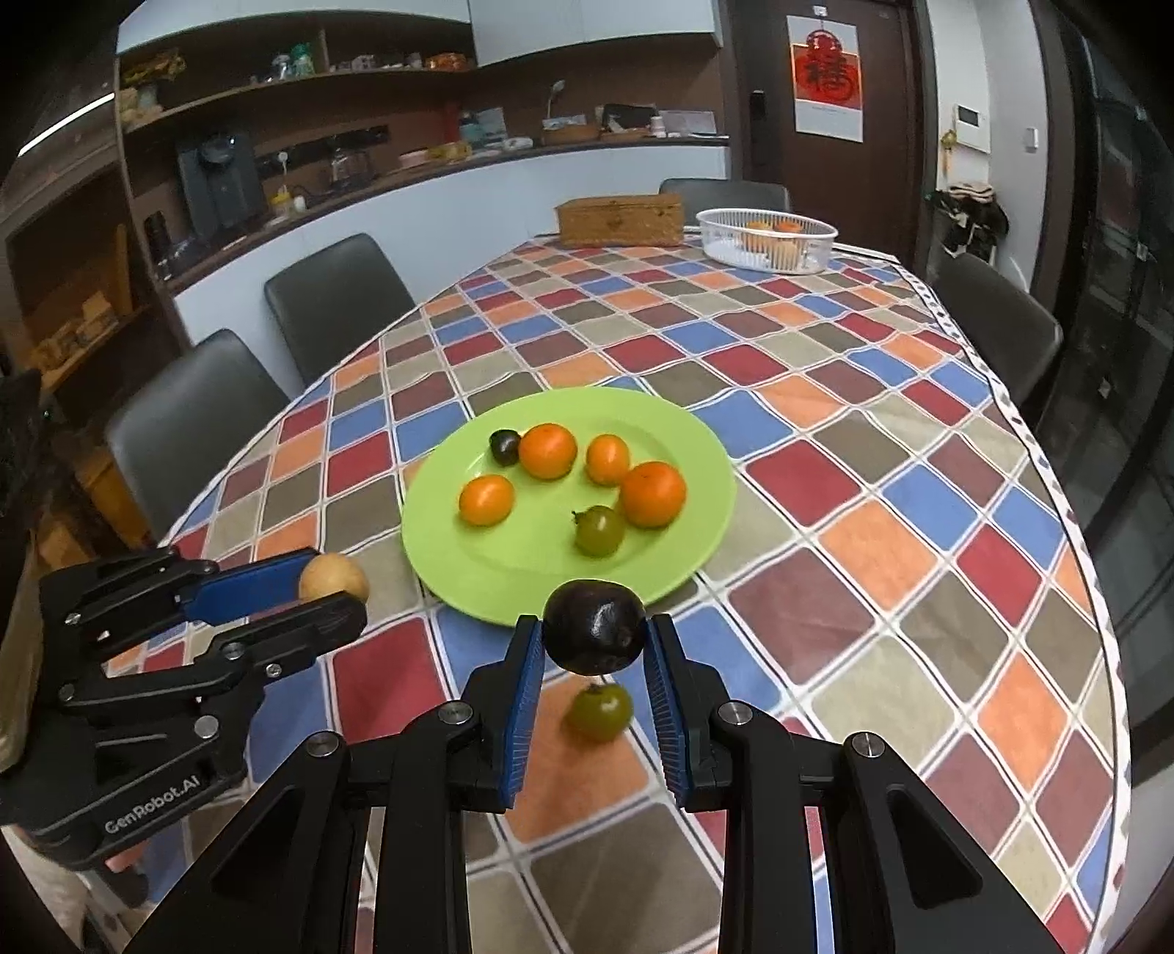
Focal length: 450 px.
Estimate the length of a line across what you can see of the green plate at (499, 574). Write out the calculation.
True size: about 21.7 cm
Edges: (402, 529), (733, 474)
Apparent size = sqrt((733 - 402)^2 + (529 - 474)^2) = 336 px
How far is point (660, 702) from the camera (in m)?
0.10
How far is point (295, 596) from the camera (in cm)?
14.0
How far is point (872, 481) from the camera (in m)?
0.29
